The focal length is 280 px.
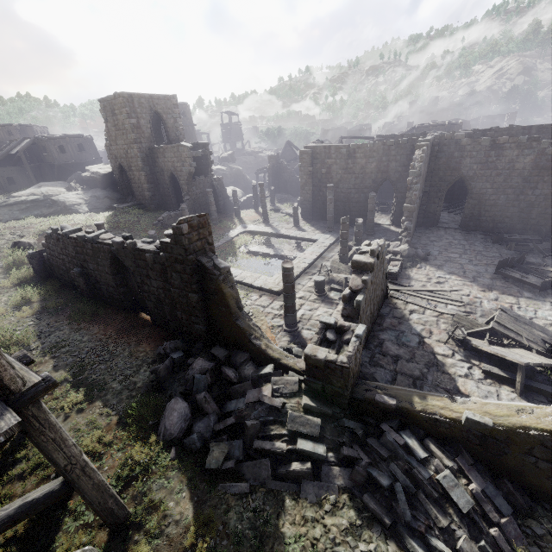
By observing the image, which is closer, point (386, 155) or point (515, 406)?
point (515, 406)

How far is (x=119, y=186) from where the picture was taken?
3119cm

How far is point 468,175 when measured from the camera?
66.4 feet

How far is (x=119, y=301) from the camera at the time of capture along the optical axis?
14.3 metres

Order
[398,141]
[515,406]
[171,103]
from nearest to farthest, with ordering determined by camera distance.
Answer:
1. [515,406]
2. [398,141]
3. [171,103]

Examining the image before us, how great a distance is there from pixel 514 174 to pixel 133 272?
968 inches

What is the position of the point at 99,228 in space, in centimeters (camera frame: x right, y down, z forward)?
(-1140, -304, 1784)

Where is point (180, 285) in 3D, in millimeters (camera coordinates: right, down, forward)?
(-3453, 328, 10000)

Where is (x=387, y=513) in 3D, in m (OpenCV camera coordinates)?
(2.53, 5.39, 6.26)

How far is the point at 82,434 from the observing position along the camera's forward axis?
823 cm

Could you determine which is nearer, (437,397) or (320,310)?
(437,397)

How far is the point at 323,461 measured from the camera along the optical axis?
7.12 metres

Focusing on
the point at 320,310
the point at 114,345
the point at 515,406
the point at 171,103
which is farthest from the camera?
the point at 171,103

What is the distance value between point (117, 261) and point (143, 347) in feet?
13.6

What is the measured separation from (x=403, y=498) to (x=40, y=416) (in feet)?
24.5

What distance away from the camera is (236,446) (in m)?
7.48

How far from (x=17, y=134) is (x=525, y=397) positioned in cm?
8169

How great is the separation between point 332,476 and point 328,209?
20.2 meters

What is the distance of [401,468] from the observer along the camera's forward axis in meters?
6.79

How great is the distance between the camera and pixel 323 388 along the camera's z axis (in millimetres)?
8266

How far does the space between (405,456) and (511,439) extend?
7.75 ft

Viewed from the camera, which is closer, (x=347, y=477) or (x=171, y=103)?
(x=347, y=477)

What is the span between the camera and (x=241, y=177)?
138 feet
